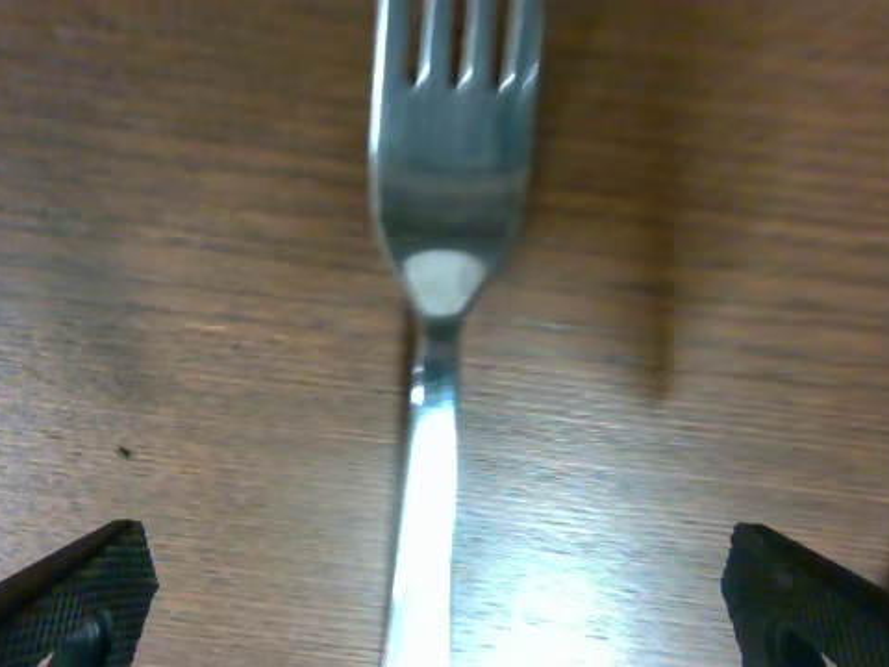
| forward distance from the fingertips along the approach axis to the silver metal fork near column 450, row 121 | 32 millimeters. |
| forward distance from the fingertips along the approach axis to the long shiny metal handle near column 419, row 612 | 20 millimeters. |
| offset from gripper axis to the long shiny metal handle near column 419, row 612 | Left 3 millimeters, down 37 millimeters. |
| fingertip-to-silver metal fork near column 450, row 121 lateral offset | Right 3 millimeters. |
